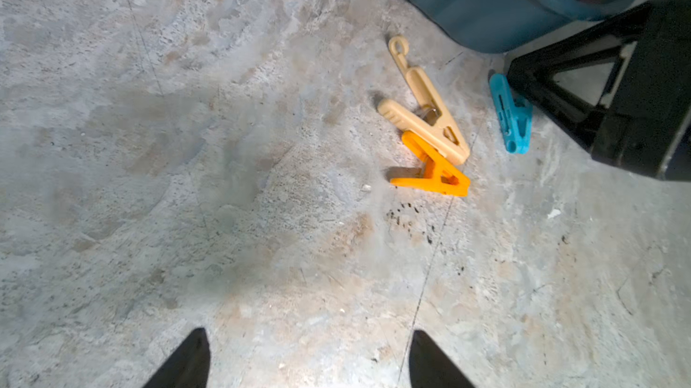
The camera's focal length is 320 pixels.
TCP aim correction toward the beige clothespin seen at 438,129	right by 0.073 m; up by 0.022 m
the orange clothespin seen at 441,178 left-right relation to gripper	right
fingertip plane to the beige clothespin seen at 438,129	0.103 m
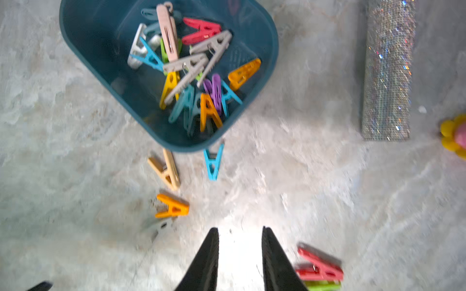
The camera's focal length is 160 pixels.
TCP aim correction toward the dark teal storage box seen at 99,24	left by 0.194 m; up by 0.125 m
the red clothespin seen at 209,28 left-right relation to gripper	left
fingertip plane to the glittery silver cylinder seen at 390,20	0.143 m
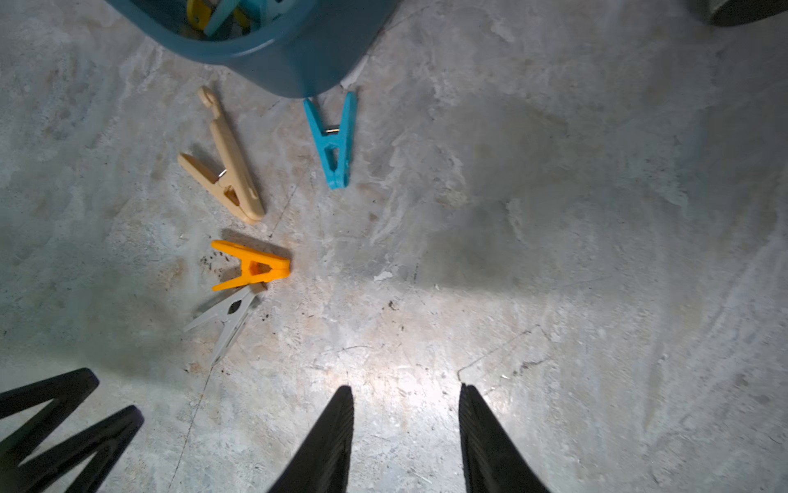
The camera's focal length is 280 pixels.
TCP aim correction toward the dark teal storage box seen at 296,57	left by 0.043 m; up by 0.101 m
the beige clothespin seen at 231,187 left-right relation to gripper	left
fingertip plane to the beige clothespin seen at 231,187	0.097 m
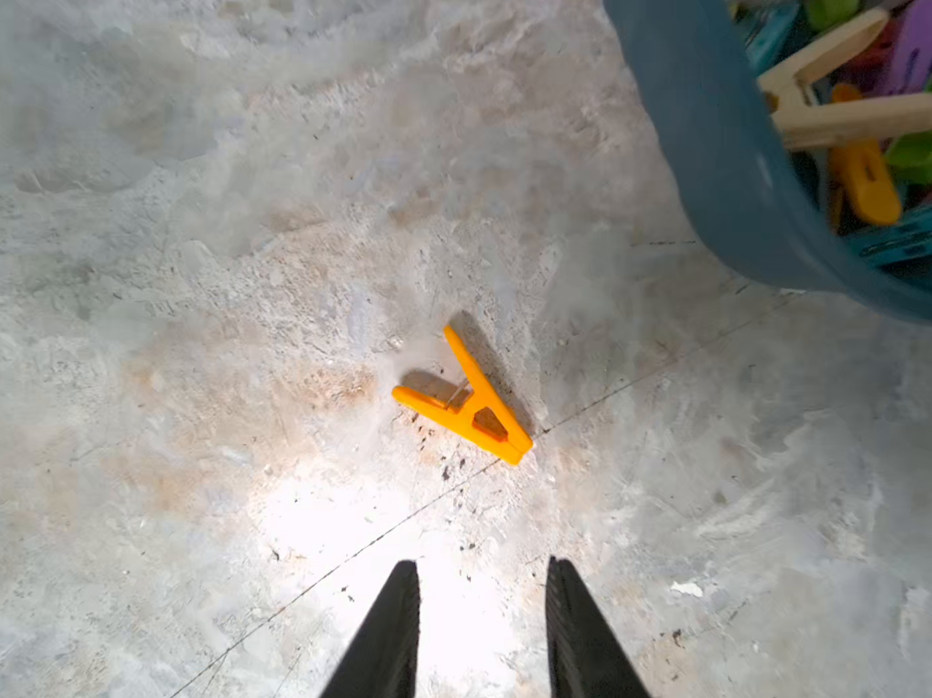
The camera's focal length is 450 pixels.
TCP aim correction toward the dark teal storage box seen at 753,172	right by 0.059 m; up by 0.073 m
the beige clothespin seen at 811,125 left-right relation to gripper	right
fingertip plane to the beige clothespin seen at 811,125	0.079 m
